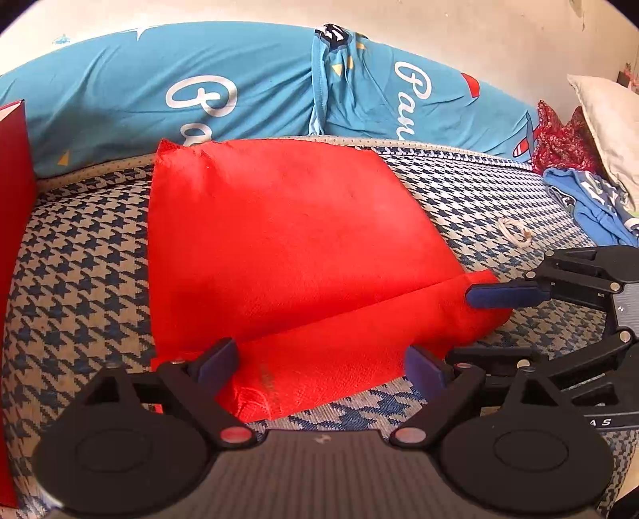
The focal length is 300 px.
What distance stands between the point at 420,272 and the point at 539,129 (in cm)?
76.4

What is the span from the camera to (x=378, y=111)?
0.379 metres

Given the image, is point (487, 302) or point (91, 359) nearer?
point (91, 359)

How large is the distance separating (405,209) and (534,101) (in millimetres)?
771

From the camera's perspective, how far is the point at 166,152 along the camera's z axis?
0.666ft

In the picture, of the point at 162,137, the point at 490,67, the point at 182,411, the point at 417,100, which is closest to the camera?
the point at 182,411

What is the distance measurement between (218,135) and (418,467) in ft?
1.171

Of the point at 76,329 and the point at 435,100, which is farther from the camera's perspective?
the point at 435,100

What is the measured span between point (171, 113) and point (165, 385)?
31.1cm

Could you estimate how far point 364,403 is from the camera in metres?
0.157

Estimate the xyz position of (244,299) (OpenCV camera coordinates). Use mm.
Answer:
(-45, 12, 167)

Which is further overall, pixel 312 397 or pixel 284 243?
pixel 284 243

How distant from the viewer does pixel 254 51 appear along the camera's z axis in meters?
0.272

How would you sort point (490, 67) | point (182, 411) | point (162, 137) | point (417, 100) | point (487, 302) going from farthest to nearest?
point (490, 67) → point (417, 100) → point (162, 137) → point (487, 302) → point (182, 411)

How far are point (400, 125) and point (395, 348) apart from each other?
0.378m

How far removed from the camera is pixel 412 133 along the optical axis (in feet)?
1.393

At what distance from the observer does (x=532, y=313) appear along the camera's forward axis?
0.762ft

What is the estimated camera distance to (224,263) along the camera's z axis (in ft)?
0.573

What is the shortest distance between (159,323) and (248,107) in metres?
0.277

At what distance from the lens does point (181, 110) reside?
26.9cm

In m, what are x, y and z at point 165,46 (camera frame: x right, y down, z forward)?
(-0.175, -0.259, 0.222)

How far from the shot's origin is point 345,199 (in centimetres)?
24.1

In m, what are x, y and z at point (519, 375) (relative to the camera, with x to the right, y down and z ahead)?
(0.067, 0.033, 0.081)
